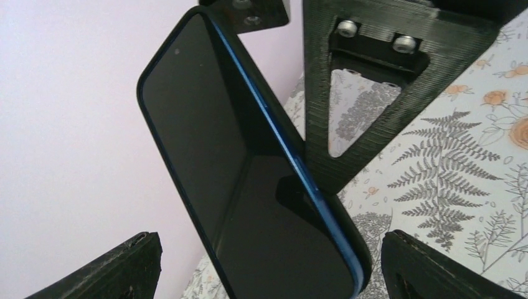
Distance from the end of the fingers to the phone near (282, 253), please. A rough figure will do. Use a full sentence.

The phone is located 3 centimetres from the end effector's fingertips.

